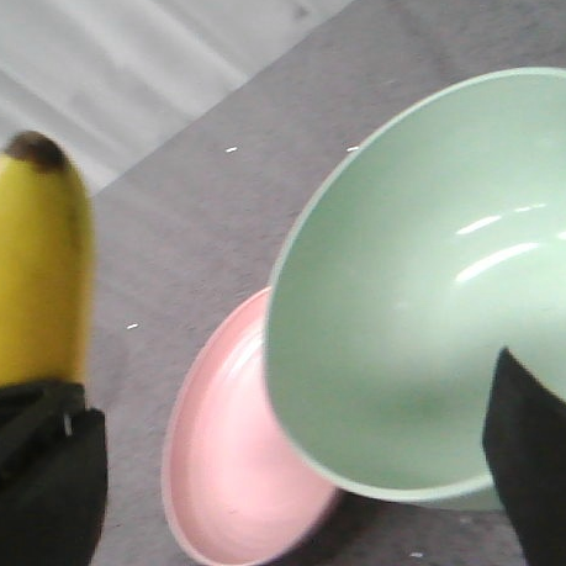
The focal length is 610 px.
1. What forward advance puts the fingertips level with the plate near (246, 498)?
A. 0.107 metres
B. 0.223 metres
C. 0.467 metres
B. 0.223 metres
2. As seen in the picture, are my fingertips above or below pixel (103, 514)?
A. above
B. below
A. above
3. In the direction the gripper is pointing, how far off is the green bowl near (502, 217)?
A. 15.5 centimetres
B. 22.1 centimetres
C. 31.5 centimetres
B. 22.1 centimetres
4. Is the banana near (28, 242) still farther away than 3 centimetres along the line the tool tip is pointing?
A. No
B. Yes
A. No
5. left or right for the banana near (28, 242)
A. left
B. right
A. left
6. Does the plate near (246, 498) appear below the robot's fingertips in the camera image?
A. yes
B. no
A. yes
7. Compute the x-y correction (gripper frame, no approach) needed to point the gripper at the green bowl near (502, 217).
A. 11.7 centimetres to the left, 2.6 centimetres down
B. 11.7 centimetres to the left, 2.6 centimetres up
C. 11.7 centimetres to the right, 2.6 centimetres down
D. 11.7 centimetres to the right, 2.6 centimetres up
C. 11.7 centimetres to the right, 2.6 centimetres down
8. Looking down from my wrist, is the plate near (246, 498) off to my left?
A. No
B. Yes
B. Yes
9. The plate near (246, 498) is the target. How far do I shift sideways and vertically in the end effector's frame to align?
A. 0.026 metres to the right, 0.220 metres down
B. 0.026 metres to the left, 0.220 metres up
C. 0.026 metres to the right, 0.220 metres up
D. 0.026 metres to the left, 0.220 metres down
D. 0.026 metres to the left, 0.220 metres down
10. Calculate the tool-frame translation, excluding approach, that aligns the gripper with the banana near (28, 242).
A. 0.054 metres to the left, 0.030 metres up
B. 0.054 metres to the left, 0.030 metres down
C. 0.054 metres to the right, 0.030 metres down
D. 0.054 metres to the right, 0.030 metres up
A. 0.054 metres to the left, 0.030 metres up
